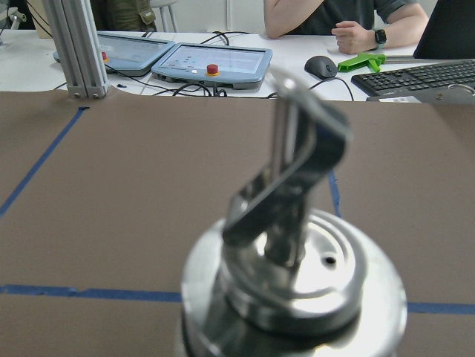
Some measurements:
A straight line from the keyboard near x=404, y=81 to the mouse near x=319, y=66 would be 221 millimetres long.
Width-wise, the mouse comes in at 92 millimetres.
